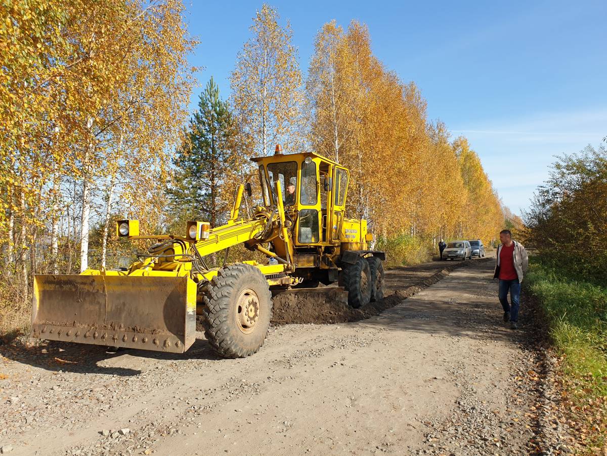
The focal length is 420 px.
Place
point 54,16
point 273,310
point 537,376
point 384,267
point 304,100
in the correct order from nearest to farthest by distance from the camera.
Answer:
point 537,376 → point 54,16 → point 273,310 → point 304,100 → point 384,267

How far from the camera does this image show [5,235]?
7.23 m

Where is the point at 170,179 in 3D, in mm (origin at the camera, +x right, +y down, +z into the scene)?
(-3403, -1233, 10602)

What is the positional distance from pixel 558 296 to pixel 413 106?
2605 centimetres

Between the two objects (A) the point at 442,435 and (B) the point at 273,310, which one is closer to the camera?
(A) the point at 442,435

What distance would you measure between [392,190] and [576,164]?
9.64m

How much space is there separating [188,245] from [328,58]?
1768 cm

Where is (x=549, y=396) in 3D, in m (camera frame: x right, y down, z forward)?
(2.46, 1.69, 4.16)

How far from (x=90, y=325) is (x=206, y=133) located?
16568 millimetres

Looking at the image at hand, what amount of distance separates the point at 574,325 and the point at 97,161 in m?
9.48

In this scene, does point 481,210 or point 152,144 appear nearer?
point 152,144

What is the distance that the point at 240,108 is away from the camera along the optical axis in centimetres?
1730

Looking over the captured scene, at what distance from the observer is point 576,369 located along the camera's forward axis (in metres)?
4.88

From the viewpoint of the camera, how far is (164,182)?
10.5 metres

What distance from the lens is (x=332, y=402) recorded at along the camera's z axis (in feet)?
13.4

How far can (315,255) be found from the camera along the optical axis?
8883 mm

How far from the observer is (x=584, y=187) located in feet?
42.9

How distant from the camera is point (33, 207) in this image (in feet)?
22.9

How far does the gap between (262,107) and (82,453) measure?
15389 mm

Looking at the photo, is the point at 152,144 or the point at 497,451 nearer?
the point at 497,451

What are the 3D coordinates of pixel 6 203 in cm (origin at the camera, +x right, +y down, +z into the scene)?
(-419, -34, 587)

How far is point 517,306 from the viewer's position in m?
7.49

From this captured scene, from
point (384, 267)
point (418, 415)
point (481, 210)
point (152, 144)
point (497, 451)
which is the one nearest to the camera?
point (497, 451)
